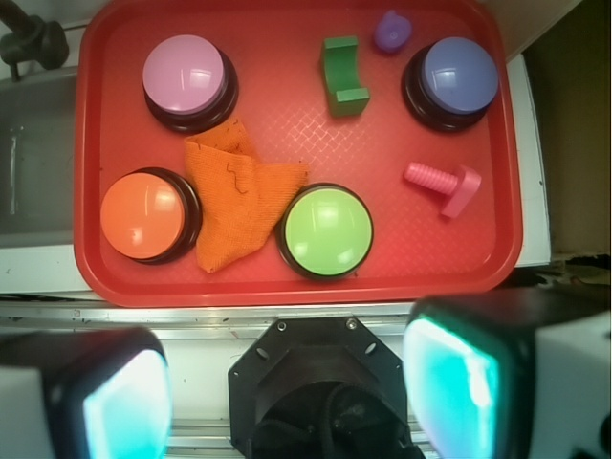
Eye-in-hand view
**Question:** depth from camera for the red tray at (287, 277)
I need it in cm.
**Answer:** 29.0

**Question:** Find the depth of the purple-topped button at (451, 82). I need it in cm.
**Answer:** 26.6

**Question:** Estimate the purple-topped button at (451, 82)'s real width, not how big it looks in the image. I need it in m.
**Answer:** 0.072

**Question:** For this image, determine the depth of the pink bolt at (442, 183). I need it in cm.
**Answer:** 27.7

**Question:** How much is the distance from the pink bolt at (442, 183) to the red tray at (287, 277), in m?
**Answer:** 0.163

